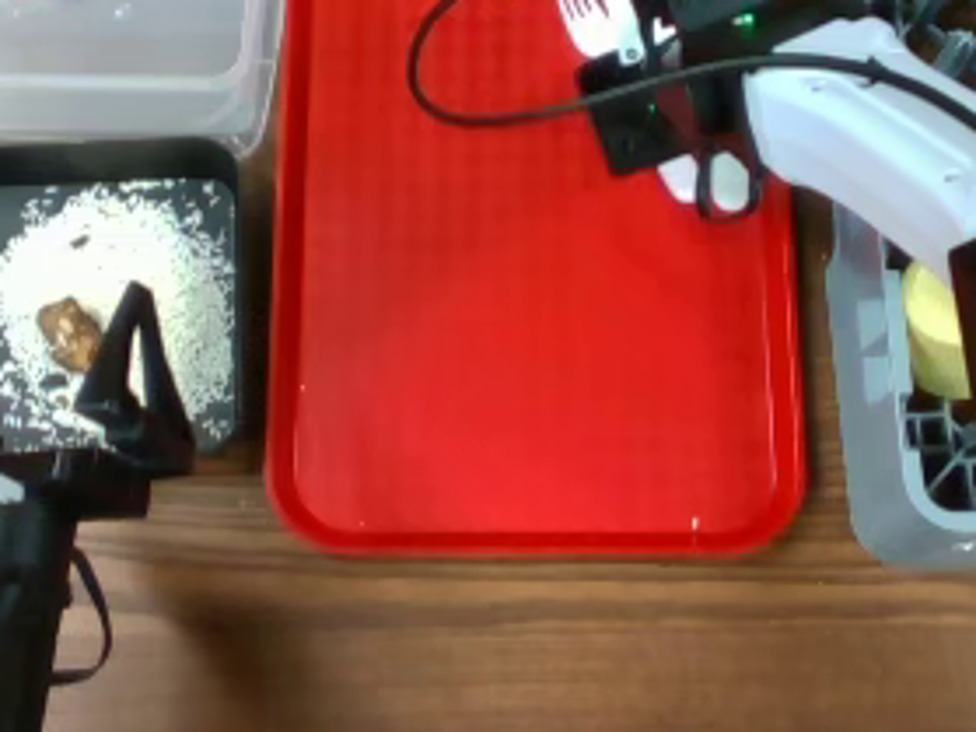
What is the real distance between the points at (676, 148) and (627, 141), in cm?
2.7
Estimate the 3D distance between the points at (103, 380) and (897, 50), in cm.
35.8
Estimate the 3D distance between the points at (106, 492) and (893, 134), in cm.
36.1
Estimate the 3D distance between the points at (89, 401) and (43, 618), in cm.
9.4
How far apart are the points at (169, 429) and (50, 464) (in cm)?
5.8
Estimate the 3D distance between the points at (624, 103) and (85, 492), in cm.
35.1
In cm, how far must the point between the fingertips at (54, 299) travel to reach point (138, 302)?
5.4
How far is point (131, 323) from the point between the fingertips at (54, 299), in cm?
6.1
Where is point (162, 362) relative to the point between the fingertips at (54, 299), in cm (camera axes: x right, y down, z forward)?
5.6, 2.8, -2.3
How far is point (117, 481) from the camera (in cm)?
70.8
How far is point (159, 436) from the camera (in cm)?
69.6
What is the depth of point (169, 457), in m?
0.705
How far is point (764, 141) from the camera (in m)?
0.677
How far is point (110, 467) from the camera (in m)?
0.718
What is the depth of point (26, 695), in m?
0.661
